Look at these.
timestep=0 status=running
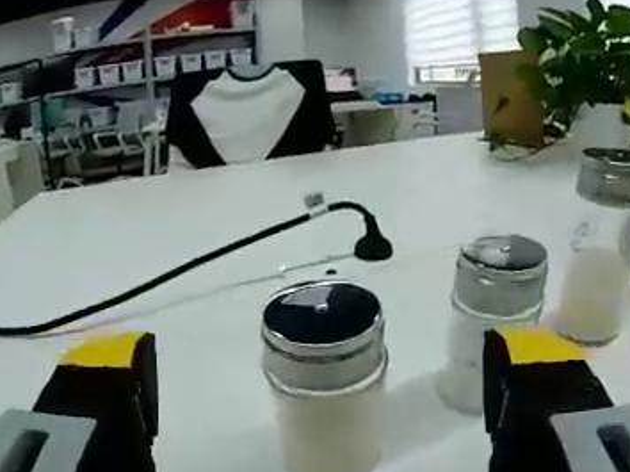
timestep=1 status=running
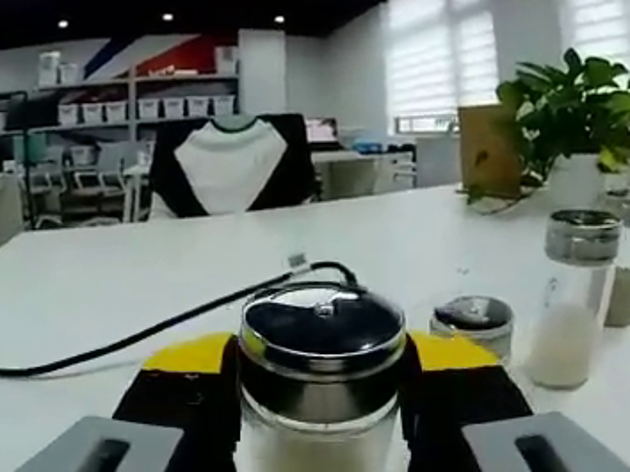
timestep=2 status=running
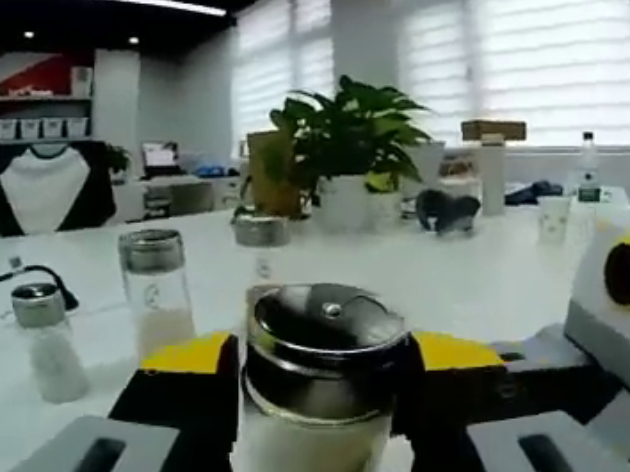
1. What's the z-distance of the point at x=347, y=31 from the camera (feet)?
8.8
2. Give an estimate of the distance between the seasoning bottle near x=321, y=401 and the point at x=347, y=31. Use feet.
10.2
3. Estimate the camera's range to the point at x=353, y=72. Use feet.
9.0
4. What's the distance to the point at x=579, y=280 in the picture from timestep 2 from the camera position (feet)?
0.4
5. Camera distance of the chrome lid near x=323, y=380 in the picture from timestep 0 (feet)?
0.4
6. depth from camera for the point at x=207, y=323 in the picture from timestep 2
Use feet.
1.3
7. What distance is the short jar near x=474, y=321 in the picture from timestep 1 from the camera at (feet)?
0.6
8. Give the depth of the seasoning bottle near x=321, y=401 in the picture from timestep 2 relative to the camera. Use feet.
0.3
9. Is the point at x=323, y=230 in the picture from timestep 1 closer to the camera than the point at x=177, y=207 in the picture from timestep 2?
Yep.
